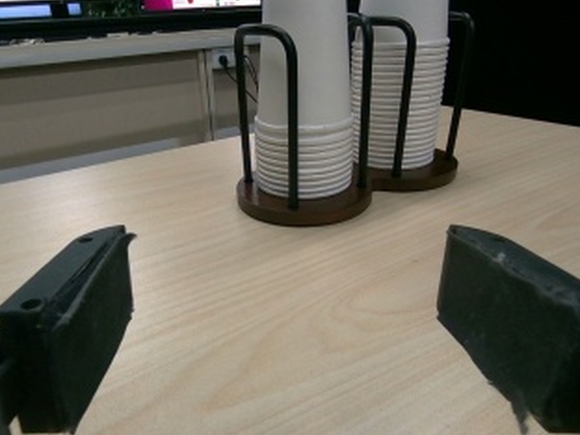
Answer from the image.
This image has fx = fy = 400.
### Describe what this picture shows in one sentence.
Two black gripper fingers reach in over a light wooden table where stacks of white cups stand in a dark wood and black metal holder, with a desk and part of a screen behind.

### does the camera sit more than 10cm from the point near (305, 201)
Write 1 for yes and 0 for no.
1

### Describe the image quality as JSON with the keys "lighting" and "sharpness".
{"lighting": "moderate indoor light", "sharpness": "slightly soft"}

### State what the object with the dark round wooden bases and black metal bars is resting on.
It is resting on a light wood-grain tabletop.

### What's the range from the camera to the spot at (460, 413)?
15.3cm

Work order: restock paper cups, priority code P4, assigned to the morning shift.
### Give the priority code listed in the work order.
The priority code is P4.

